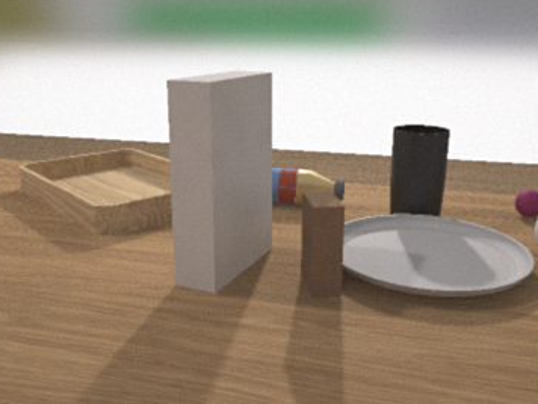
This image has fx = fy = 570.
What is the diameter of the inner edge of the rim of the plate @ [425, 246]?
Approximately 22.4 cm
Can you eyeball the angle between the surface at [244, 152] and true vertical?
Approximately 0 deg
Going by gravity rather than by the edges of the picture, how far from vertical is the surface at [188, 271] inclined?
Approximately 0 deg
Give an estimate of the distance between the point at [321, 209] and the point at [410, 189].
Approximately 26.7 cm
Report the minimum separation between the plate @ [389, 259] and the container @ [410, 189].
Approximately 1.2 cm
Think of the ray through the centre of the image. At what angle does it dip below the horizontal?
Approximately 17 deg
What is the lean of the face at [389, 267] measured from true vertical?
Approximately 90 deg
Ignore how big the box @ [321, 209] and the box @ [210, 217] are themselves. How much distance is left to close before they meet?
Approximately 6.3 cm
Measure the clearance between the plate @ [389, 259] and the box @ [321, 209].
Approximately 0.6 cm
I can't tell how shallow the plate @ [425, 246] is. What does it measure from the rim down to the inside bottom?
Approximately 1.5 cm
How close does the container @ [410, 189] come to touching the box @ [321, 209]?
Approximately 20.8 cm
